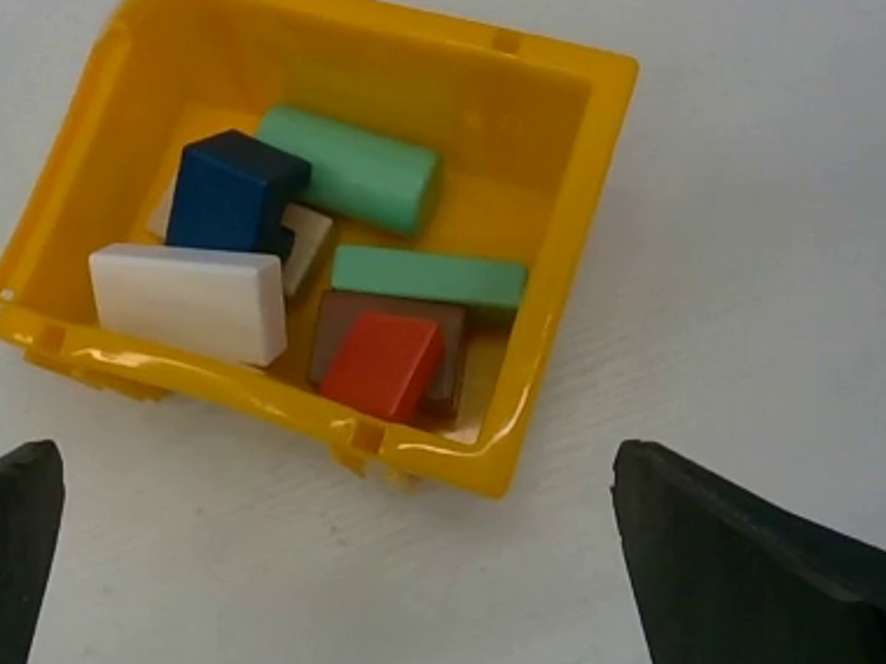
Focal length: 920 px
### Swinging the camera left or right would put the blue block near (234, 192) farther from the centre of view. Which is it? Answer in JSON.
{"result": "right"}

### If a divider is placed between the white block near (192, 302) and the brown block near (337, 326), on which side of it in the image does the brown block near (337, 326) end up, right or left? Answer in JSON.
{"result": "right"}

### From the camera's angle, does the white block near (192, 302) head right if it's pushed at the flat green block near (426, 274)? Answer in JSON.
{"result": "yes"}

